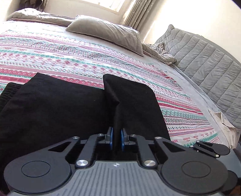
Q: distance between pixel [32, 45] and the bed at [65, 56]?
approx 17.4 cm
Of the two, pixel [152, 33] and the bed at [65, 56], which is closest to the camera?
It looks like the bed at [65, 56] is nearer.
depth of pixel [53, 89]
That's 19.0 cm.
Assess if pixel [214, 103] is at a larger distance from the camera than pixel [50, 136].
Yes
Along the viewing direction, how far away is pixel [174, 48]?
About 130.7 cm from the camera.
